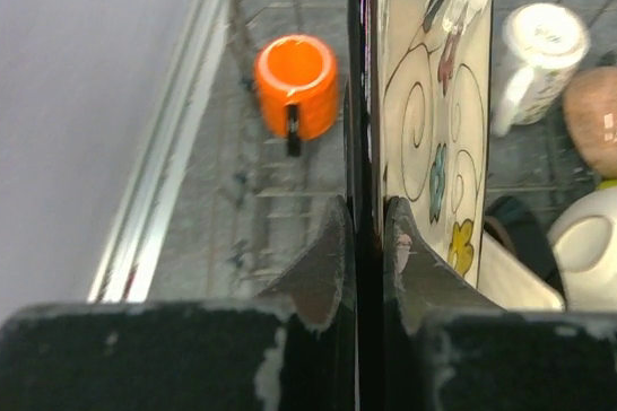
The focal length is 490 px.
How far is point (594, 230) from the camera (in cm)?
45.3
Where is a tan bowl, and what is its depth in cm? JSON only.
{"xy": [616, 103], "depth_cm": 50.6}
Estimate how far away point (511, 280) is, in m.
0.344
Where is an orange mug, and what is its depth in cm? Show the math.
Position in the image: (296, 70)
Edge pixels: (294, 35), (299, 154)
Size in pixels = √((299 - 294)² + (154 - 35)²) = 119 px
True size ≈ 12.5 cm
Distance = focal length × true size / size in pixels = 490 × 12.5 / 119 = 51.5 cm
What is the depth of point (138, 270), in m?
0.559
